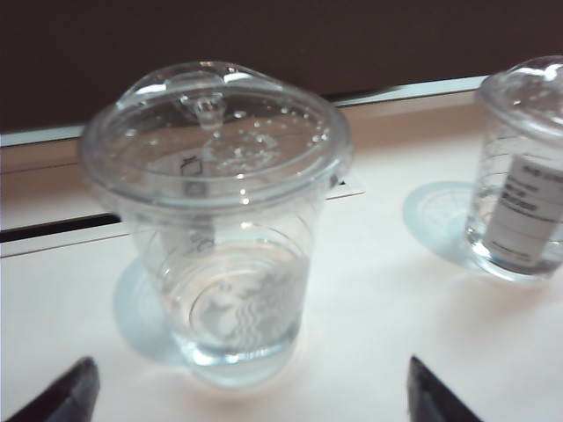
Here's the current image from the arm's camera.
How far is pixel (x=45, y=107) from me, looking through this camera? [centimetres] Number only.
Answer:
35.9
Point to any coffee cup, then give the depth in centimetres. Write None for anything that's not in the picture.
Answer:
(x=220, y=254), 27.7 cm
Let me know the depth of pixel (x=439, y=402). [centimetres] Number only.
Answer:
8.1
